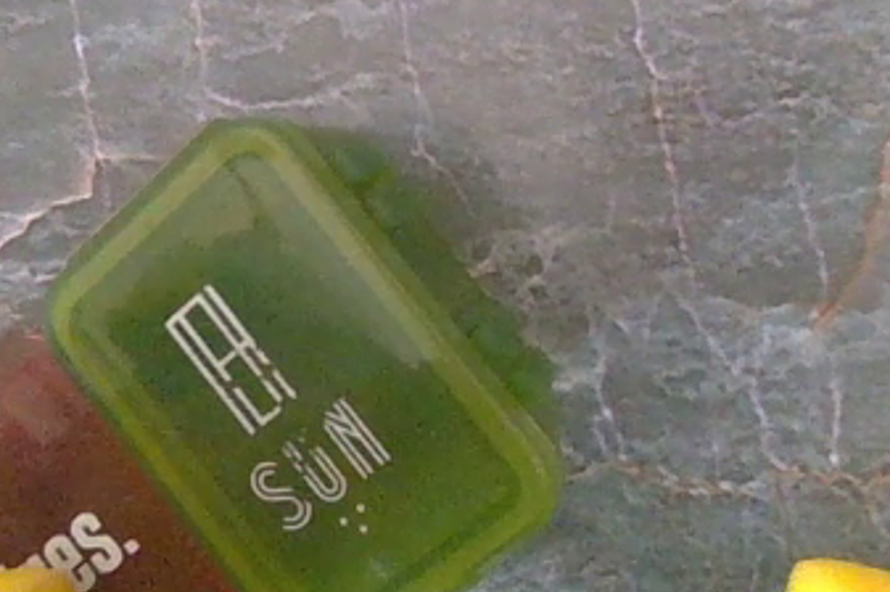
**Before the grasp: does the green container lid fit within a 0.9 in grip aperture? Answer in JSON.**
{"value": false}

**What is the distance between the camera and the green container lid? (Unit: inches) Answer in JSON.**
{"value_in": 3.2}

